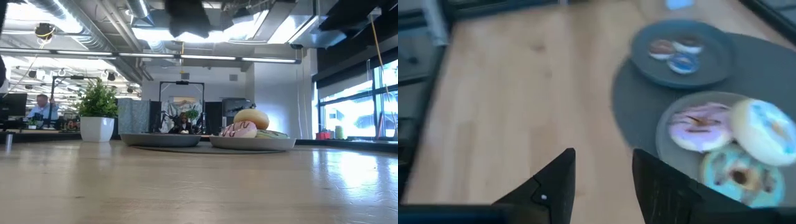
What translation of the gripper, in its own frame, lands the fingertips on the green donut near <739, 173>?
[A] 17.5 cm to the left; 9.3 cm up; 13.7 cm forward
[B] 17.5 cm to the right; 9.3 cm up; 13.7 cm forward
[C] 17.5 cm to the left; 9.3 cm down; 13.7 cm forward
[D] 17.5 cm to the right; 9.3 cm down; 13.7 cm forward
Answer: [D]
